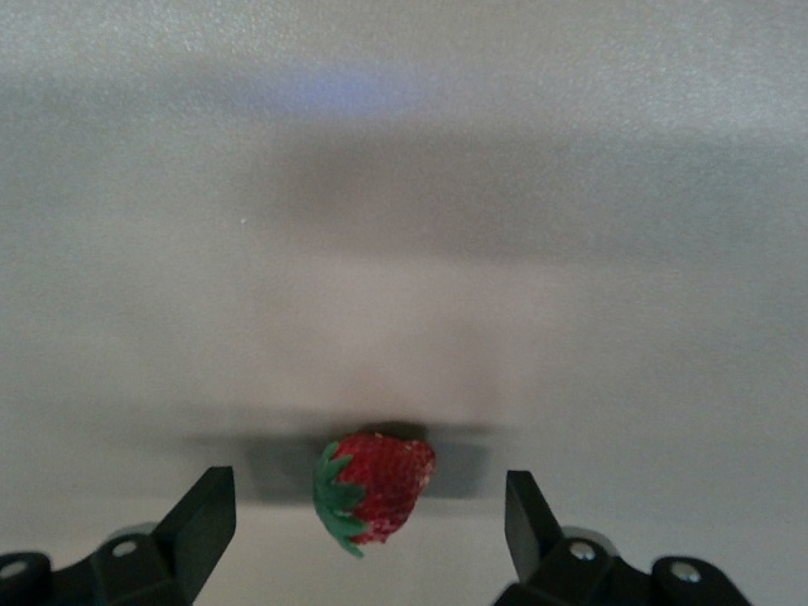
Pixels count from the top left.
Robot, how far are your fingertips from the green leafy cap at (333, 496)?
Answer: That's about 1.4in.
